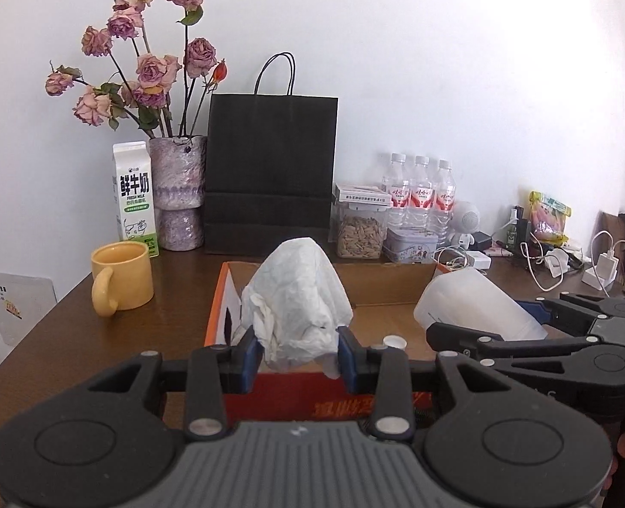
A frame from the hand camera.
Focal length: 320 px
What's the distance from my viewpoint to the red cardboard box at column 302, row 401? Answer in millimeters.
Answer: Estimated at 239 mm.
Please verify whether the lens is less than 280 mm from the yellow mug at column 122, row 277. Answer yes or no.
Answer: no
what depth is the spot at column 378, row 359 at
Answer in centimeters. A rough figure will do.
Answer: Around 10 cm.
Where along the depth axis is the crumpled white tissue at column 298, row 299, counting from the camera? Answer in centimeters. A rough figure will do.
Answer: Around 13 cm.
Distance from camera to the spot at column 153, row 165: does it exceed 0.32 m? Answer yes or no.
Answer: yes
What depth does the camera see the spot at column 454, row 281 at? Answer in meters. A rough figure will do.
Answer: Approximately 0.20 m.
